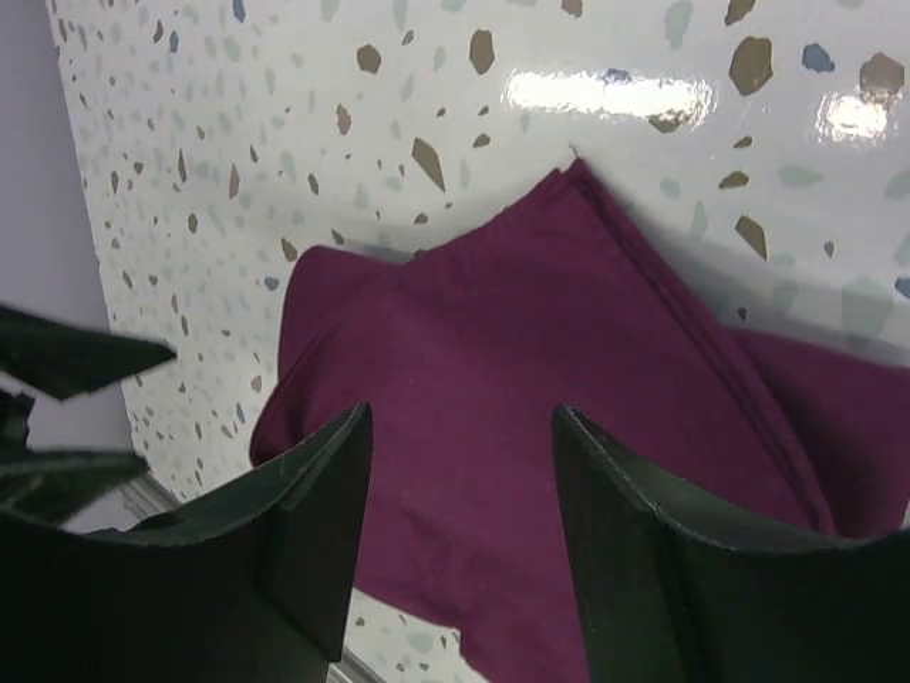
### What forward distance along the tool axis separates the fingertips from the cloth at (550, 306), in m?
Approximately 0.081m.

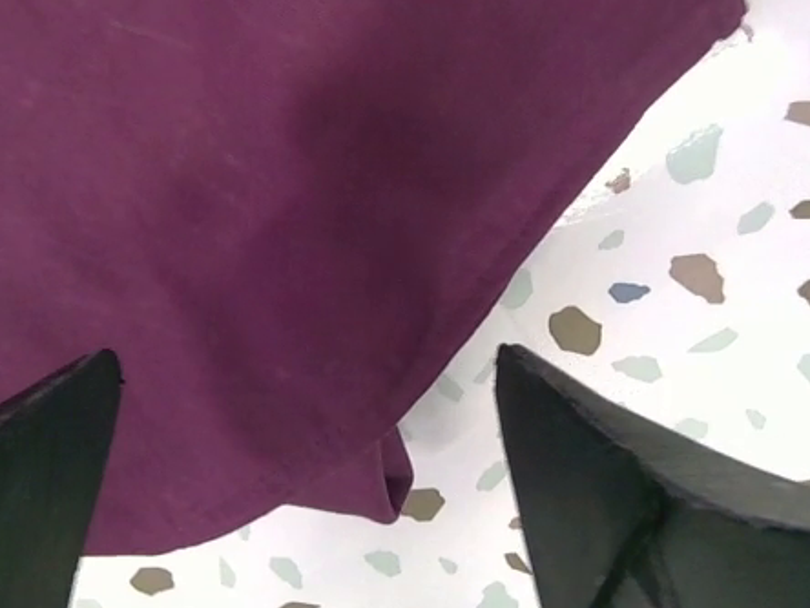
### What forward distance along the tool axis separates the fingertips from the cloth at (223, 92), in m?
Approximately 0.063m.

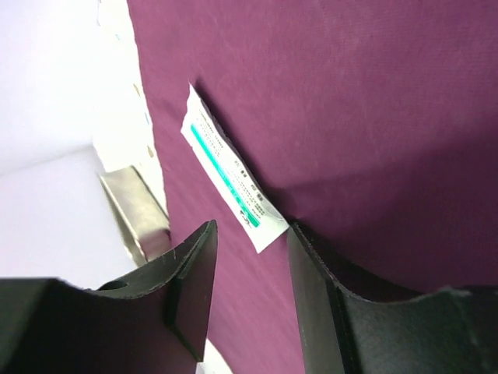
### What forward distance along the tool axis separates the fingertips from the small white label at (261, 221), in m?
Approximately 0.007m.

